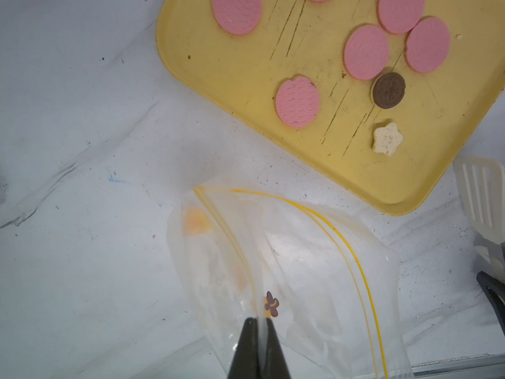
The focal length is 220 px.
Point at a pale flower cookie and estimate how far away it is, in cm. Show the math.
Position in the image: (388, 138)
Opposite edges: (372, 146), (401, 134)
Size in pixels = sqrt((401 - 372)^2 + (146 - 134)^2) = 31 px
True size: about 3.1 cm
Depth = focal length * true size / size in pixels = 220 * 3.1 / 31 = 22.0 cm
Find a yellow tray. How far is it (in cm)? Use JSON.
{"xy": [235, 68], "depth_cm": 20.3}
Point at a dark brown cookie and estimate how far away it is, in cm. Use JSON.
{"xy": [388, 86], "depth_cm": 21.5}
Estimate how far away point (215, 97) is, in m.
0.208
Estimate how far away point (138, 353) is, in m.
0.279
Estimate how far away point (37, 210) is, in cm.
22.5
